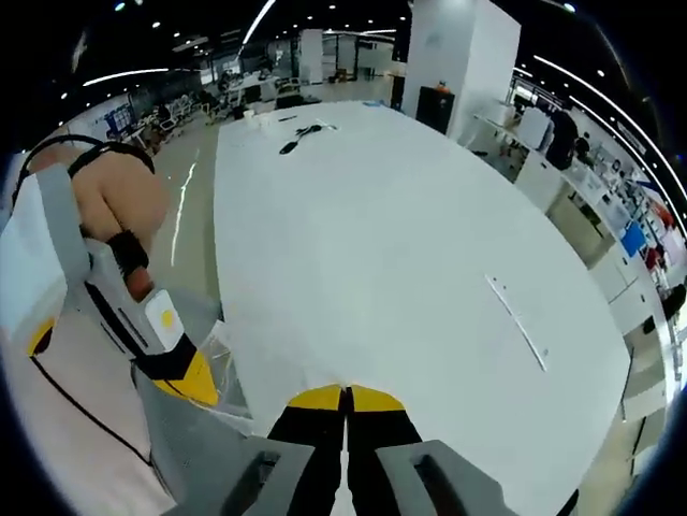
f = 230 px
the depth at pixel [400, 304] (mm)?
431 millimetres

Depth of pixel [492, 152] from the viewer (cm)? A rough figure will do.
233 centimetres

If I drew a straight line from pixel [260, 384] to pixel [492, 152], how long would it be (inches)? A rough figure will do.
140 inches

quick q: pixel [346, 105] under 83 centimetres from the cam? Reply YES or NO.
NO

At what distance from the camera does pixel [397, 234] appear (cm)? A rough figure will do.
54 centimetres

